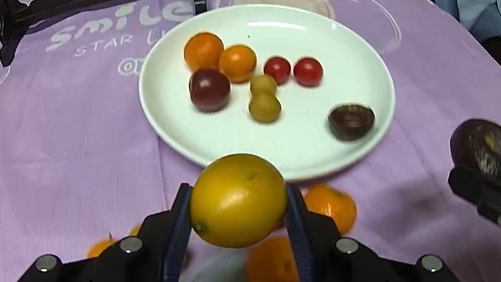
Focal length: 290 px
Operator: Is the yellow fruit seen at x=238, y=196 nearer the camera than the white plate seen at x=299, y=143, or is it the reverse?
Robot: yellow fruit
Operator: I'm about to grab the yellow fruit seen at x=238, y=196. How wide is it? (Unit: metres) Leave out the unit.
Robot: 0.036
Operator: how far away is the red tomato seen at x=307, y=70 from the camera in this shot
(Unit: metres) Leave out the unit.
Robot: 0.285
